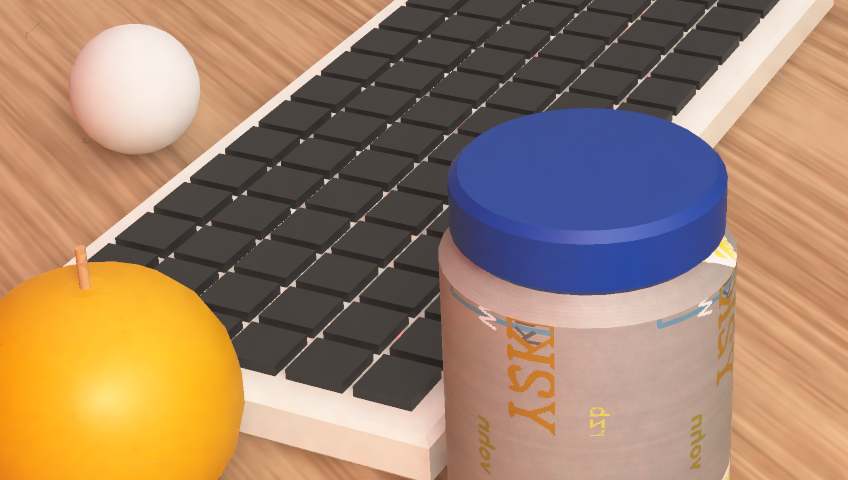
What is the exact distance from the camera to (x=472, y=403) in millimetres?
473

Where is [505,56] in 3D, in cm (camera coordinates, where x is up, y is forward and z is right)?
(5.8, 70.0, 2.6)

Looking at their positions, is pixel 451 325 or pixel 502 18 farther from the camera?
pixel 502 18

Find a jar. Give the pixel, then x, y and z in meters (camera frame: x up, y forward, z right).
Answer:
(588,302), at (-0.013, 0.450, 0.033)

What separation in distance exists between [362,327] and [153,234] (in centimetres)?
7.8

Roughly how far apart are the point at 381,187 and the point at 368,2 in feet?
0.544

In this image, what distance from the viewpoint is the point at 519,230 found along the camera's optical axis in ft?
1.462

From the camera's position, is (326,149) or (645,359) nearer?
(645,359)

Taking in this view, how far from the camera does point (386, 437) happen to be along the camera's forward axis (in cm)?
53.0

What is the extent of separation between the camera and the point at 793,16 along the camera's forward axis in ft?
2.380

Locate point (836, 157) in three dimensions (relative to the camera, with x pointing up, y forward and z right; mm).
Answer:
(25, 669, 124)

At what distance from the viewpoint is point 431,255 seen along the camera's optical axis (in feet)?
1.948

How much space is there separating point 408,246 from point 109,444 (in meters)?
0.138

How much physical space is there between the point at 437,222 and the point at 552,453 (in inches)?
6.06

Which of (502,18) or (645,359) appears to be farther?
(502,18)

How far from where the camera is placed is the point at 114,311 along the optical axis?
1.617ft

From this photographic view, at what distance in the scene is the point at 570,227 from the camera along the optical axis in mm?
444

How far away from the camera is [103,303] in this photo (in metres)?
0.495
